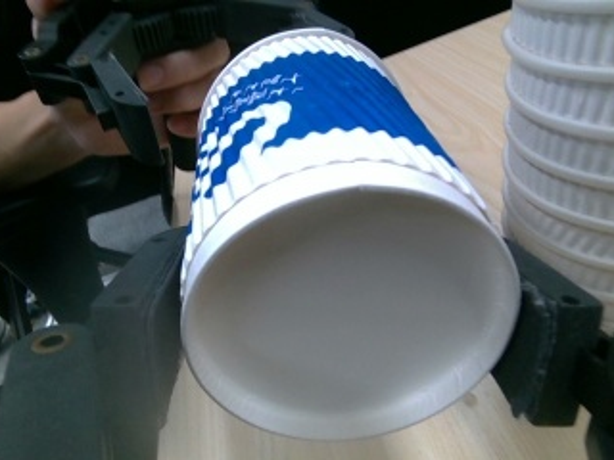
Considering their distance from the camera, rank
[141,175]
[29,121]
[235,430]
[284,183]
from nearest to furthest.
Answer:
[284,183] < [235,430] < [29,121] < [141,175]

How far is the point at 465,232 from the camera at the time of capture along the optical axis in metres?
0.066

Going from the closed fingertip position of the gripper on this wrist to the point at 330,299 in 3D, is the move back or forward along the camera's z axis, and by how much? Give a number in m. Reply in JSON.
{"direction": "back", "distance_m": 0.041}

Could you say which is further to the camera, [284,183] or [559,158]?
[559,158]

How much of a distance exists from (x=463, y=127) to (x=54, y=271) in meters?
0.408

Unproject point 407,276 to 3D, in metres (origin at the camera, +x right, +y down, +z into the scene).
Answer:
(0.017, 0.008, 0.071)

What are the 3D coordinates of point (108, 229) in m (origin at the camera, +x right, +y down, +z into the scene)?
(-0.790, -0.004, 1.618)

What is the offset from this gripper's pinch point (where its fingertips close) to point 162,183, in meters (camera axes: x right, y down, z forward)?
(-0.532, -0.178, 1.382)

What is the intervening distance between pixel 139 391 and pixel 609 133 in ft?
0.393

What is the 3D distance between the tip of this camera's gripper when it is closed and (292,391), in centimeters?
4.2

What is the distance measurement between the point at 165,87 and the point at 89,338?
170 millimetres

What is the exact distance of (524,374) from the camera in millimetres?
78

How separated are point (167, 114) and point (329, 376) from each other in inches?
7.30

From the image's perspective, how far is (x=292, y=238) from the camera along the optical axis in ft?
0.212

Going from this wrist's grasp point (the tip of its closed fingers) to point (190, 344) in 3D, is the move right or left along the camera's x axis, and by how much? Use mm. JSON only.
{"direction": "left", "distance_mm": 24}

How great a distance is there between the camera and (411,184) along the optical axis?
2.40 inches

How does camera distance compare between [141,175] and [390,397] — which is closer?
[390,397]

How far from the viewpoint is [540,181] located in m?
0.132

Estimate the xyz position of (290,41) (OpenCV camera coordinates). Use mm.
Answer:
(-4, -45, 99)

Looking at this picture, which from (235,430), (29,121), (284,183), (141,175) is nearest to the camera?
(284,183)

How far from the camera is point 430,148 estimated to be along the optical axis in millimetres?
72

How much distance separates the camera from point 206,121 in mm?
97

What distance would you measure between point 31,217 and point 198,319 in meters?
0.374

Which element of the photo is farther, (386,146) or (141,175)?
(141,175)

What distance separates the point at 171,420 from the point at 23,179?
260mm

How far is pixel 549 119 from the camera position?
4.53 inches

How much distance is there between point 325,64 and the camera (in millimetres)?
89
